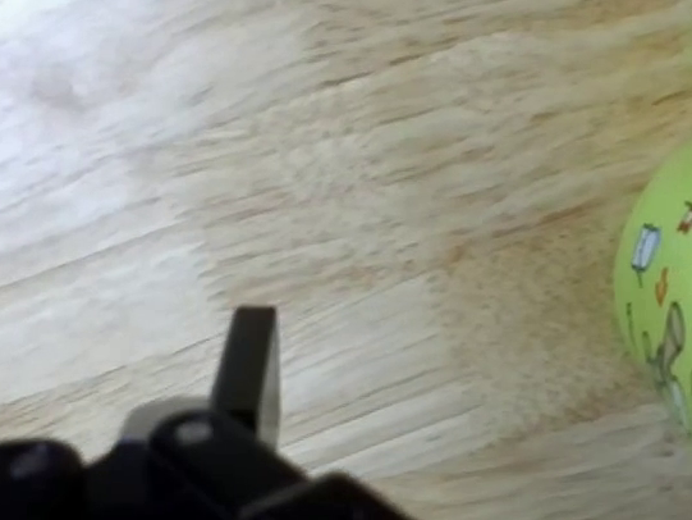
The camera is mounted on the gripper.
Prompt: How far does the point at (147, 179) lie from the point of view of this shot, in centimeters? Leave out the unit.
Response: 23.3

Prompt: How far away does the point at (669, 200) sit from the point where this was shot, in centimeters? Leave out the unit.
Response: 20.2

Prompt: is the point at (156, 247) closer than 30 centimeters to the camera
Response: Yes.

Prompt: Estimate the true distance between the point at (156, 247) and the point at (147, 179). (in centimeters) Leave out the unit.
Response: 1.7

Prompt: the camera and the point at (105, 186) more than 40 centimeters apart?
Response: No.

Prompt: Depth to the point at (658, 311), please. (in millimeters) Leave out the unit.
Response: 191

